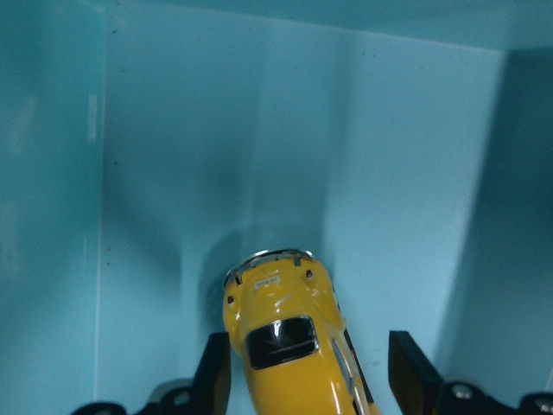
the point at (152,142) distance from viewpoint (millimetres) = 170
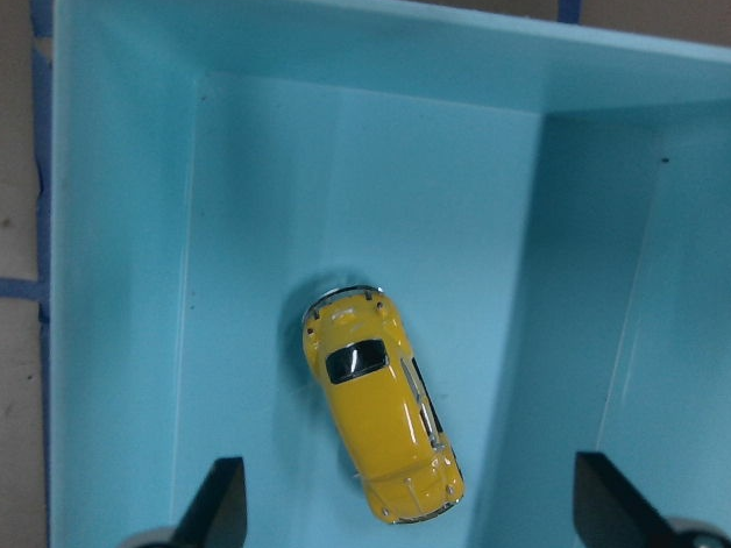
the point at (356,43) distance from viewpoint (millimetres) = 175
